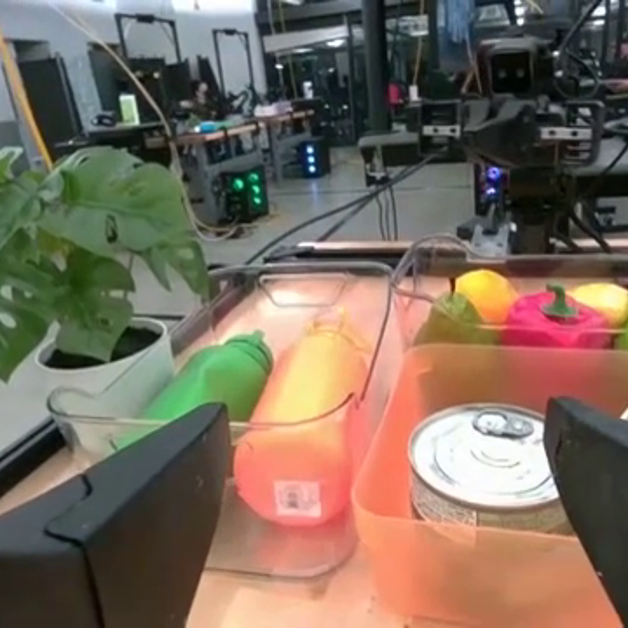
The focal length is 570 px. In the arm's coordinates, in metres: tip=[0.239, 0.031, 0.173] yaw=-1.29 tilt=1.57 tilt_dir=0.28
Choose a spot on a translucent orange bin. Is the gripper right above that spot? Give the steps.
Translucent orange bin: pixel (449, 567)
Spot straight below the gripper: below the picture
Error right in the picture ~ 0.031 m
Error up in the picture ~ 0.107 m
Picture right, in the arm's axes = (cos(yaw), sin(yaw)) = (cos(-1.29), sin(-1.29)) = (0.277, -0.961)
Picture up, in the arm's axes = (-sin(yaw), cos(yaw)) = (0.961, 0.277)
Move = error right * picture right + error up * picture up = 0.031 * (0.277, -0.961) + 0.107 * (0.961, 0.277) = (0.111, 0.000) m
New position = tip + move = (0.239, 0.031) + (0.111, 0.000) = (0.350, 0.031) m
Length of the move = sqrt(0.111**2 + 0.000**2) = 0.111 m
Lined up (within 0.02 m)? 0.111 >= 0.02, so no
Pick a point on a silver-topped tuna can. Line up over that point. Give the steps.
Silver-topped tuna can: pixel (480, 470)
Spot straight below the gripper: below the picture
Error right in the picture ~ 0.052 m
Error up in the picture ~ 0.136 m
Picture right, in the arm's axes = (cos(yaw), sin(yaw)) = (cos(-1.29), sin(-1.29)) = (0.277, -0.961)
Picture up, in the arm's axes = (-sin(yaw), cos(yaw)) = (0.961, 0.277)
Move = error right * picture right + error up * picture up = 0.052 * (0.277, -0.961) + 0.136 * (0.961, 0.277) = (0.145, -0.012) m
New position = tip + move = (0.239, 0.031) + (0.145, -0.012) = (0.384, 0.019) m
Length of the move = sqrt(0.145**2 + (-0.012)**2) = 0.145 m
Already lined up (within 0.02 m)? 0.145 >= 0.02, so no
